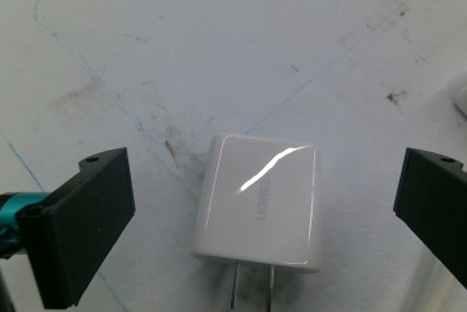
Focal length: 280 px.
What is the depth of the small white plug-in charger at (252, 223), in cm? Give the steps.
Actual span ~ 4.6 cm
Endpoints: (196, 218), (320, 229)
Span in pixels = sqrt((320 - 196)**2 + (229 - 218)**2) = 124 px
Distance = focal length * actual span / span in pixels = 280 * 4.6 / 124 = 10.4 cm
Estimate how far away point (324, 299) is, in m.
0.116
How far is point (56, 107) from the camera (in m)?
0.151
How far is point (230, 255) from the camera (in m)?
0.096
